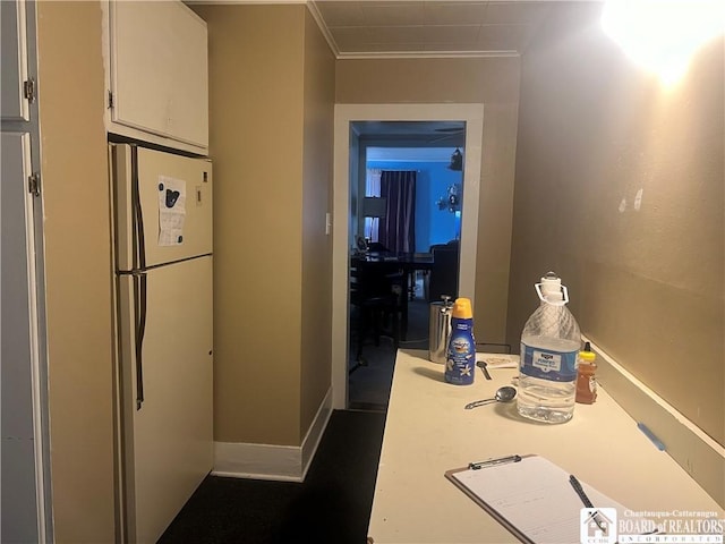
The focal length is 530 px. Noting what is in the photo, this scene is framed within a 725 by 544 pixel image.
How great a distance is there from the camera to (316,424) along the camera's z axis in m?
3.03

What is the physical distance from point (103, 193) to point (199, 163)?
633 mm

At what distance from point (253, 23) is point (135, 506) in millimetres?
2079

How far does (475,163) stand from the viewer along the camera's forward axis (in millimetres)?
3271

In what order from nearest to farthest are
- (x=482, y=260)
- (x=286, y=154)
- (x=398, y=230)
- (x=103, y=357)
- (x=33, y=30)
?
(x=33, y=30)
(x=103, y=357)
(x=286, y=154)
(x=482, y=260)
(x=398, y=230)

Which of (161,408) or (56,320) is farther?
(161,408)

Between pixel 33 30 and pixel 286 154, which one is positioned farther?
pixel 286 154

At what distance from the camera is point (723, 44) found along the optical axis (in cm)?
101

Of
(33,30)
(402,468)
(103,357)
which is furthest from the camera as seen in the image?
(103,357)

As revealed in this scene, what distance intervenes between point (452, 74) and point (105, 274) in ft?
7.74

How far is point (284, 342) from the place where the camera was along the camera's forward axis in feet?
8.43

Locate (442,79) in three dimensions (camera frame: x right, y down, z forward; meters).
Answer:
(0.49, -1.17, 3.23)

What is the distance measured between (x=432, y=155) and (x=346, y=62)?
637cm

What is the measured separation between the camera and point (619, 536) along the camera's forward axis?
86 cm

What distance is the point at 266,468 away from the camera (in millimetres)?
2660

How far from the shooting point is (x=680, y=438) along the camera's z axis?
43.5 inches

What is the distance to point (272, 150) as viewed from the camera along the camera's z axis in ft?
8.12

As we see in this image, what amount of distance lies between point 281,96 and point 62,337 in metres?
1.45

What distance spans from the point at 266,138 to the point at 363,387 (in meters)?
2.25

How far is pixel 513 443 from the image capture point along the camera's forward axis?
3.88 feet

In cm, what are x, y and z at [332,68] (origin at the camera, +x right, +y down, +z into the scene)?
(-18, -122, 318)

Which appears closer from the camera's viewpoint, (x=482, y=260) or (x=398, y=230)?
(x=482, y=260)

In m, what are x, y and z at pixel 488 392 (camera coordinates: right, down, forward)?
(0.36, 0.34, 1.50)
